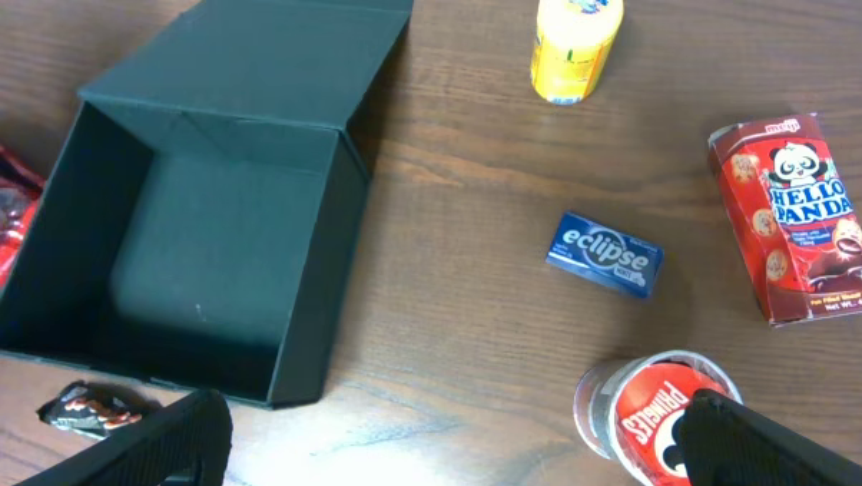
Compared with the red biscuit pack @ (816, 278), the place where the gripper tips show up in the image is lower.
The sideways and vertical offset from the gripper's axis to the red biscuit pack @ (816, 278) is 0.234 m right and 0.066 m down.
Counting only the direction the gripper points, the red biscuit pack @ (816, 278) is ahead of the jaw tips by 0.195 m.
